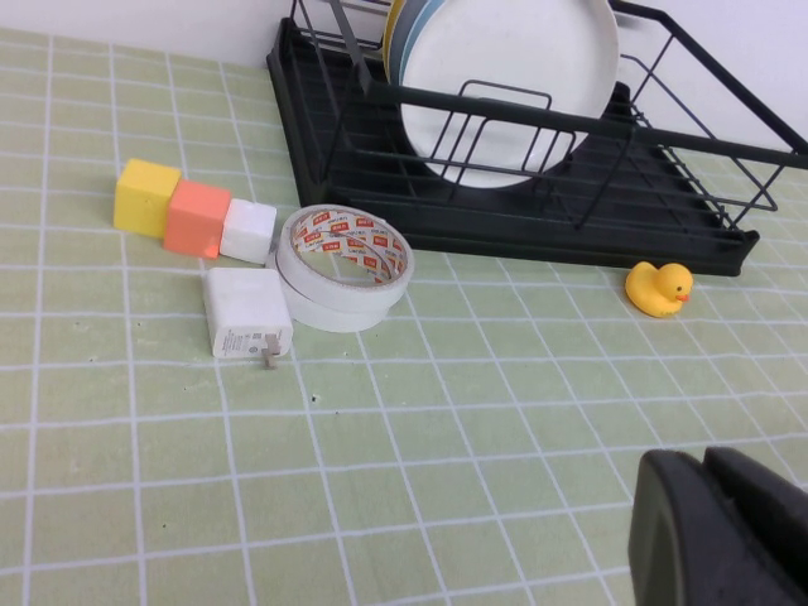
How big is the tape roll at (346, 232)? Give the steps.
Physical span ≈ 9.0 cm
Edges: (281, 236), (408, 282)
Span in pixels = √((408 - 281)² + (282 - 236)²) = 135 px
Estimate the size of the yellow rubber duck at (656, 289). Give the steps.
Physical span ≈ 5.0 cm
Edges: (625, 287), (689, 292)
Span in pixels = √((689 - 625)² + (292 - 287)²) = 64 px
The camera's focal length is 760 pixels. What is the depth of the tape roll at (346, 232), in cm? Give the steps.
Depth = focal length · physical span / span in pixels = 760 · 9.0 / 135 = 50.7 cm
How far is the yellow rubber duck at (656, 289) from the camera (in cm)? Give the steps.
Depth = focal length · physical span / span in pixels = 760 · 5.0 / 64 = 59.4 cm
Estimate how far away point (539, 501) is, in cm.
45.1
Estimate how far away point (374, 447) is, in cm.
44.4
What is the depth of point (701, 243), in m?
0.702
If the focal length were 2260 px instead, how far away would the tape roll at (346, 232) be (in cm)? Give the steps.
Depth = focal length · physical span / span in pixels = 2260 · 9.0 / 135 = 150.7 cm
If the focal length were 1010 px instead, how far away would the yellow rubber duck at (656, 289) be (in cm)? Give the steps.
Depth = focal length · physical span / span in pixels = 1010 · 5.0 / 64 = 78.9 cm
